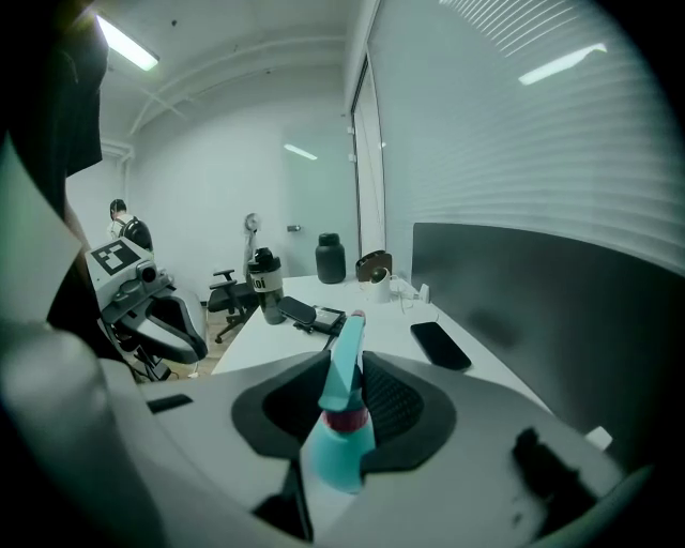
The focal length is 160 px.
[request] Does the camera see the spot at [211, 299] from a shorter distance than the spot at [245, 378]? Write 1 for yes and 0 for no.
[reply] 0
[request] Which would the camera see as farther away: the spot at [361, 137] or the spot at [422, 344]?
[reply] Probably the spot at [361, 137].
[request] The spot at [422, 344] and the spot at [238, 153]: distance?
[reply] Roughly 261 centimetres.
